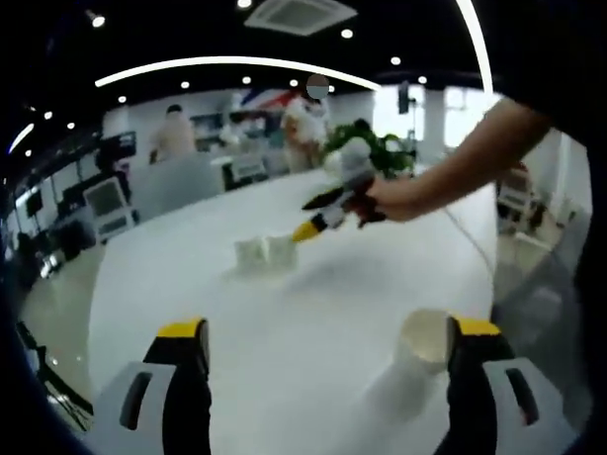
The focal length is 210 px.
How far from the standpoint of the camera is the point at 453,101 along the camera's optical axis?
12.124 feet

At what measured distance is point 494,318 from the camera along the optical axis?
0.243m

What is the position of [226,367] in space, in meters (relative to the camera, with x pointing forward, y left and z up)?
(0.242, 0.117, -0.200)

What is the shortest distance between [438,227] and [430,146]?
18.047 feet

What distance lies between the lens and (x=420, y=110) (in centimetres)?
448.8

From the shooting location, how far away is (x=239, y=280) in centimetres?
42.9

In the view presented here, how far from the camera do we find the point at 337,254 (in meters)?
0.495

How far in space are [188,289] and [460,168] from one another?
56.5 centimetres

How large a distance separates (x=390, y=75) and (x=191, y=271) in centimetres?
589.6

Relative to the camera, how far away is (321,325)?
311 millimetres

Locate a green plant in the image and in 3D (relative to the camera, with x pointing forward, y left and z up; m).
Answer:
(381, 145), at (0.708, -0.284, 0.307)

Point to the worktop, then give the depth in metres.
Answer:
(183, 284), 0.419 metres

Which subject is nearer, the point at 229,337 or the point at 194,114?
the point at 229,337

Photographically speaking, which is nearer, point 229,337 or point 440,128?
point 229,337

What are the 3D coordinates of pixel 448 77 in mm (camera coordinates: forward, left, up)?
(3462, -3652, 4008)

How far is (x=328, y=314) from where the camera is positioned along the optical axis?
1.091ft

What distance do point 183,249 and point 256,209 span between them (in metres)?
0.346

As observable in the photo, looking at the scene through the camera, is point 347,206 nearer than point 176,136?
Yes

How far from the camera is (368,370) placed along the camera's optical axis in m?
0.227
